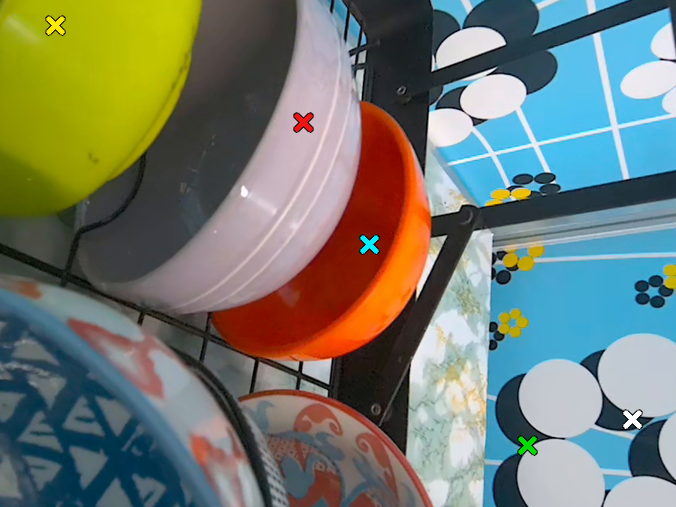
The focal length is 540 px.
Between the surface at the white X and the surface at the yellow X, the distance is 595 mm.
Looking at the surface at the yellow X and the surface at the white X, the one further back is the surface at the white X.
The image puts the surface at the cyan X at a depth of 208 mm.
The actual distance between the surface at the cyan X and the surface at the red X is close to 71 mm.
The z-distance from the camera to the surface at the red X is 148 mm.
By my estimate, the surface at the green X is 600 mm from the camera.
